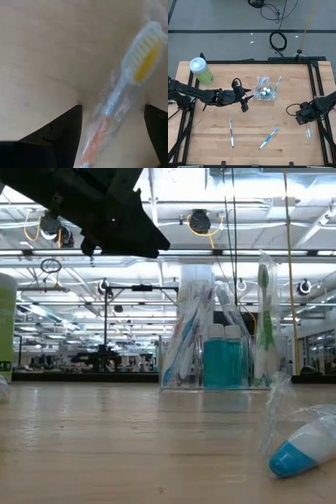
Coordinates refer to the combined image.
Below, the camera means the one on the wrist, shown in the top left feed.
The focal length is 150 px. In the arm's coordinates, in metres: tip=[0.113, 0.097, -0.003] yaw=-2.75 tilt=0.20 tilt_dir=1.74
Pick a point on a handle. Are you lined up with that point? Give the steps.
Handle: at (99, 134)
Where the gripper would land: (113, 106)
Error right in the picture ~ -0.010 m
Error up in the picture ~ -0.029 m
Picture right, in the arm's axes = (cos(yaw), sin(yaw)) = (cos(-2.75), sin(-2.75)) = (-0.924, -0.382)
Picture up, in the arm's axes = (-sin(yaw), cos(yaw)) = (0.382, -0.924)
Move = error right * picture right + error up * picture up = -0.010 * (-0.924, -0.382) + (-0.029) * (0.382, -0.924) = (-0.002, 0.031) m
Goal = tip + move = (0.113, 0.097) + (-0.002, 0.031) = (0.111, 0.128) m
Distance to move = sqrt((-0.002)**2 + 0.031**2) = 0.031 m
Lined up (within 0.02 m)? 0.031 >= 0.02, so no
